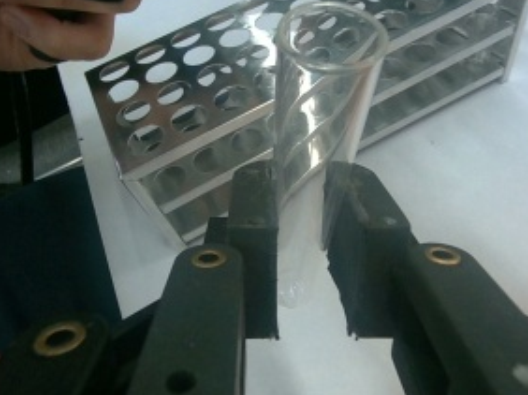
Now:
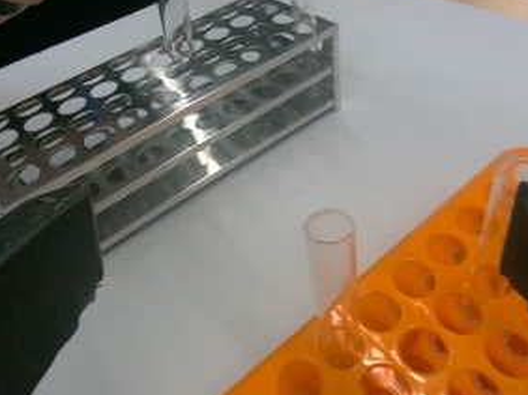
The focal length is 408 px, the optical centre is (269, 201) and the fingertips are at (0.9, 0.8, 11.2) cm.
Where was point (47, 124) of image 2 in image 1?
[171, 76]
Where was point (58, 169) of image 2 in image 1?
[185, 134]
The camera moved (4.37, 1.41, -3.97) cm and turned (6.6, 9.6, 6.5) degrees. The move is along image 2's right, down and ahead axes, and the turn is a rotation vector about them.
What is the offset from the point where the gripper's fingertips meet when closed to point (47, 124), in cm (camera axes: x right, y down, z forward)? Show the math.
Same point in image 1: (171, 76)
Lens distortion: small
With the camera's turn undone = (171, 76) rotated by (-6.6, -9.6, -6.5) degrees = (87, 136)
Shift in x = 87 - 47 = 40 px
Pixels from centre = 87 - 269 = -182 px
Depth = (focal length * move right - pixels from centre * move ahead) / shift = (408 * 4.37 - (-182) * (-3.97)) / 40 = (1782.96 - 722.54) / 40 = 1060.42 / 40 = 26.5 cm
Right of the camera: about -14.6 cm
Down from the camera: about -5.0 cm
Offset = (right, down, depth) - fingertips = (-14.6, -5.0, 26.5) - (0.9, 0.8, 11.2) = (-15.5, -5.8, 15.3) cm
Would the fingertips close on that exact spot? no
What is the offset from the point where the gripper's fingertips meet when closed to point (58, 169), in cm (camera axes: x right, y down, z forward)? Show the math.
Same point in image 1: (185, 134)
Lens distortion: small
With the camera's turn undone = (185, 134) rotated by (-6.6, -9.6, -6.5) degrees = (107, 194)
Shift in x = 107 - 58 = 49 px
Pixels from centre = 107 - 269 = -162 px
Depth = (focal length * move right - pixels from centre * move ahead) / shift = (408 * 4.37 - (-162) * (-3.97)) / 49 = (1782.96 - 643.14) / 49 = 1139.82 / 49 = 23.3 cm
Right of the camera = (x - centre x) * depth / focal length = (58 - 269) * 23.3 / 408 = -12.0 cm
Down from the camera = (y - centre y) * depth / focal length = (169 - 201) * 23.3 / 408 = -1.8 cm
Offset = (right, down, depth) - fingertips = (-12.0, -1.8, 23.3) - (0.9, 0.8, 11.2) = (-12.9, -2.6, 12.1) cm
Would the fingertips close on that exact spot? no
